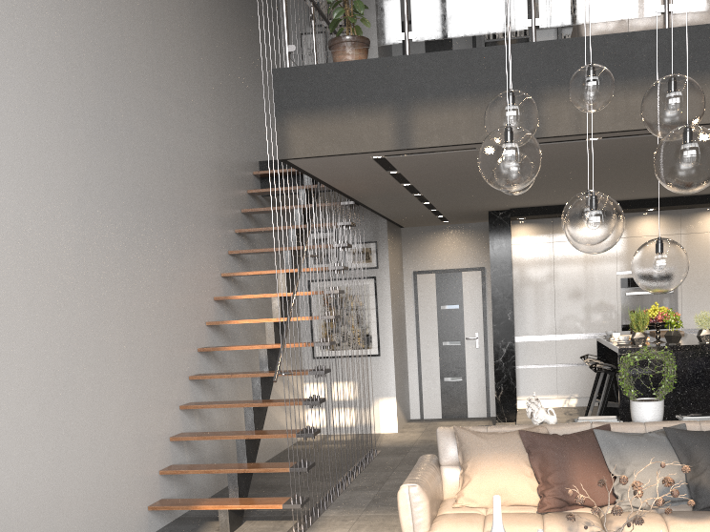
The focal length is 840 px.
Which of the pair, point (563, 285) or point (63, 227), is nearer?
point (63, 227)

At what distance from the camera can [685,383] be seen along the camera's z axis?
6848mm

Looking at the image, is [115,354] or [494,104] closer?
[494,104]

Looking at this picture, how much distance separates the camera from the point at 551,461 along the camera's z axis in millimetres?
4748

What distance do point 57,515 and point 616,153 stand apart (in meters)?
4.66

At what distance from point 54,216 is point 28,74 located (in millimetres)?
815

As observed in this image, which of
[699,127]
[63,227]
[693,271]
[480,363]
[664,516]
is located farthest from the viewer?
[480,363]

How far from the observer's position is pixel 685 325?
984 cm

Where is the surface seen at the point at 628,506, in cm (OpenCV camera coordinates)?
(155, 135, 453)

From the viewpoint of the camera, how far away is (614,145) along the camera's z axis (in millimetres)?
6038

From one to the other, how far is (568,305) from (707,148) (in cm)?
736

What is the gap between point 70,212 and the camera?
550cm

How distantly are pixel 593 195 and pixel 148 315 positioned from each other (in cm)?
404

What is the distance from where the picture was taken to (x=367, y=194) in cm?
798

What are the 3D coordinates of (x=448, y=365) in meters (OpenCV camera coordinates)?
(1.28, 1.37, 11.43)

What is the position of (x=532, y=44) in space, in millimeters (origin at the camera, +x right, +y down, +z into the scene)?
(1144, -1405, 5651)

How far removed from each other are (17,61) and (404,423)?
710 cm

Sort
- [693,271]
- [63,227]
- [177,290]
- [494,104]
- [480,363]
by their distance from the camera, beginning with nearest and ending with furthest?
[494,104] → [63,227] → [177,290] → [693,271] → [480,363]

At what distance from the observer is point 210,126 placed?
8.12m

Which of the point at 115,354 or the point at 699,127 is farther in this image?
the point at 115,354

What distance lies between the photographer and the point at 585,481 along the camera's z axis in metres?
4.65

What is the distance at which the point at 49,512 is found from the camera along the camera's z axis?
4854 mm

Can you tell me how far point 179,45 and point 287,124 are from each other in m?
2.12
